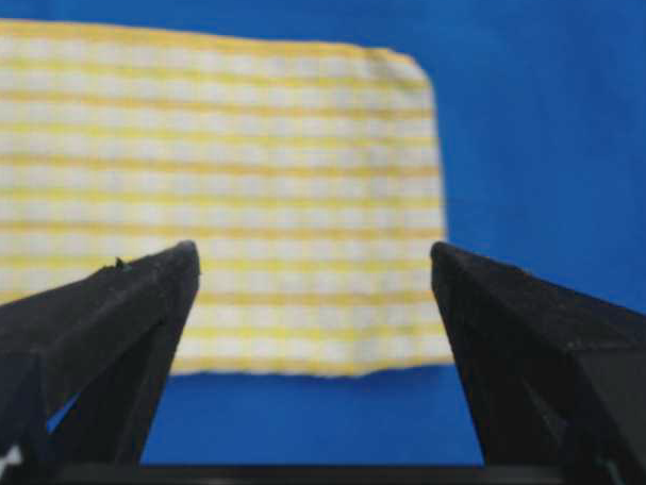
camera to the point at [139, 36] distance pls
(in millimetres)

272 millimetres

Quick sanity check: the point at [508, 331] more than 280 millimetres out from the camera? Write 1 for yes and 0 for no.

0

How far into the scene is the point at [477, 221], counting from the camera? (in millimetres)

290 millimetres

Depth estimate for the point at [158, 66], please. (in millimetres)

270 millimetres

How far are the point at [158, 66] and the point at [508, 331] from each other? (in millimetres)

203 millimetres

